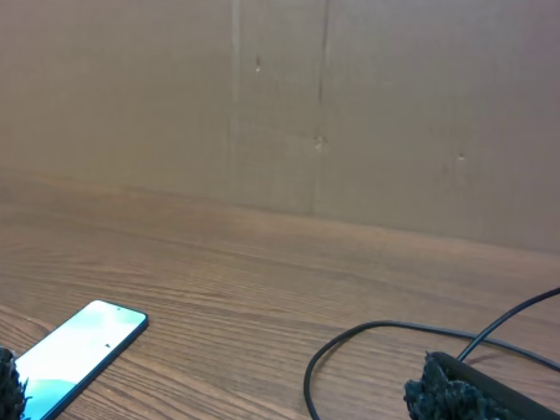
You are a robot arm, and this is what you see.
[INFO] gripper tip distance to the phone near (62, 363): 0.31 m
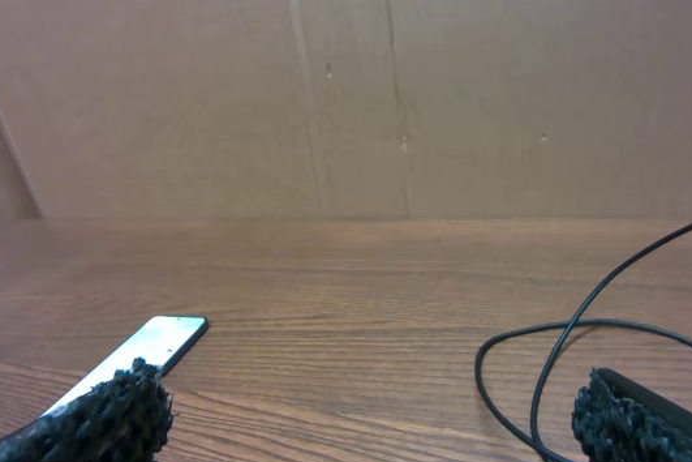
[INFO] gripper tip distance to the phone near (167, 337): 0.41 m
